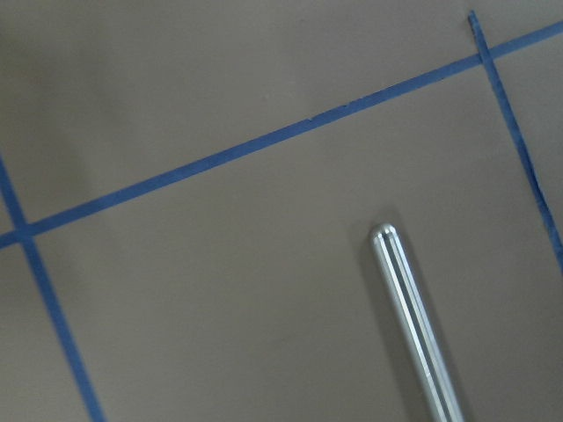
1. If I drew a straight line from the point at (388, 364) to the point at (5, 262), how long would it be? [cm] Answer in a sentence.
I get 28.1 cm.
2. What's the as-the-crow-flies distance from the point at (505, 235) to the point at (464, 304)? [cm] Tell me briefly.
Roughly 6.4 cm in a straight line.
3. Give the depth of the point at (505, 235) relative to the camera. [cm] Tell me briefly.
Maybe 32.2 cm.
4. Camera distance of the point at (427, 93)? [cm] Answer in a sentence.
I'd estimate 31.5 cm.
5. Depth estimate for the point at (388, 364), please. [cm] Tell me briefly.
Depth: 30.9 cm.
